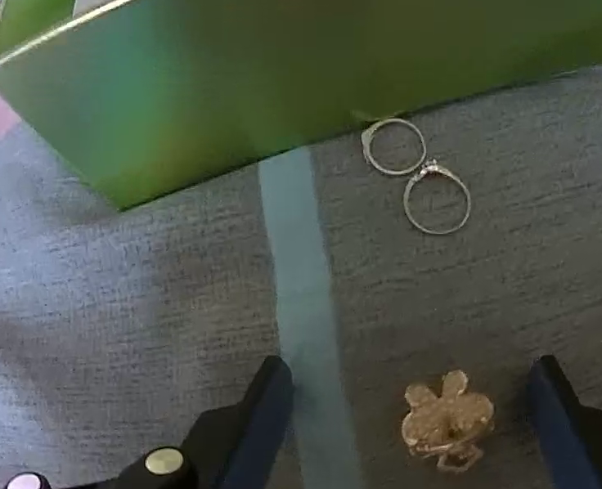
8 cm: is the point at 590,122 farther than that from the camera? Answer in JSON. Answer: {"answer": true}
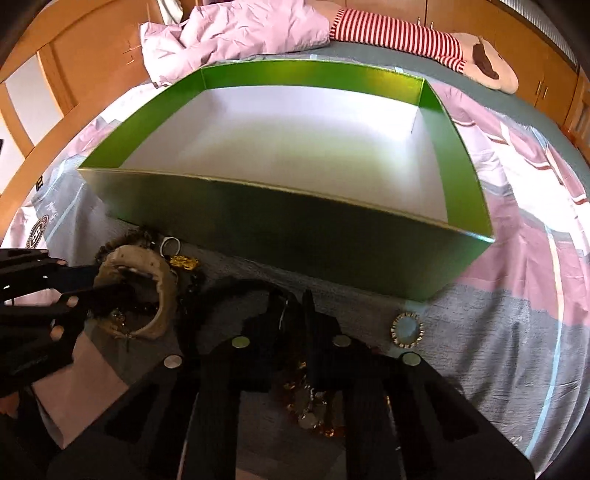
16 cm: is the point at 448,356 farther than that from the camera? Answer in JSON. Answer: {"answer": false}
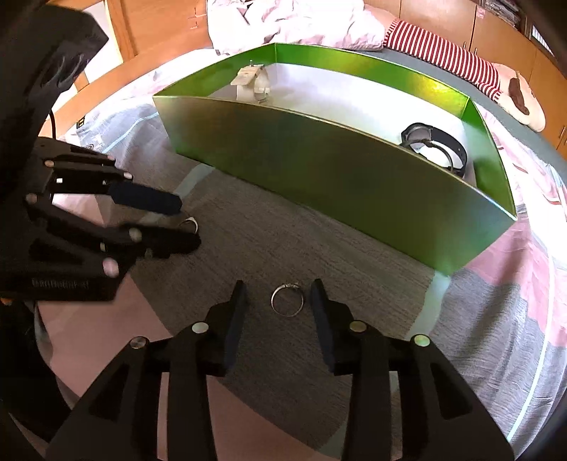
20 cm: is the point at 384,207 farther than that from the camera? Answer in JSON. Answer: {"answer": false}
